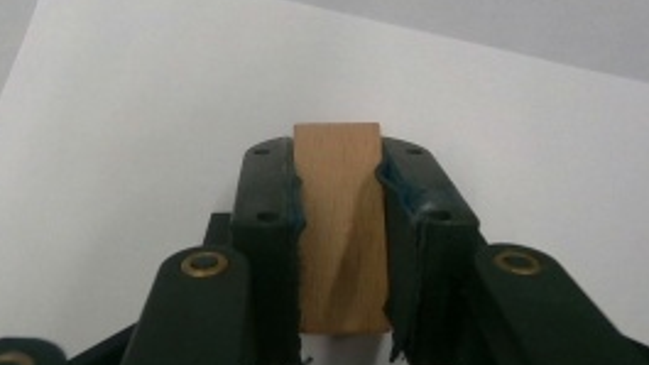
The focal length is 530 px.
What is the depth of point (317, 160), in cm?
10.0
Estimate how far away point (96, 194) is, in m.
0.112
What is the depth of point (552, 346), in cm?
6.1
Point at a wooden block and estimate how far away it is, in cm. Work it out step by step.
Pixel: (344, 280)
Endpoints: (337, 126), (345, 334)
Span in the image = √((345 - 337)² + (334 - 126)²) = 208 px
Physical span ≈ 3.9 cm
Distance from the camera = focal length × physical span / span in the image = 530 × 3.9 / 208 = 9.9 cm
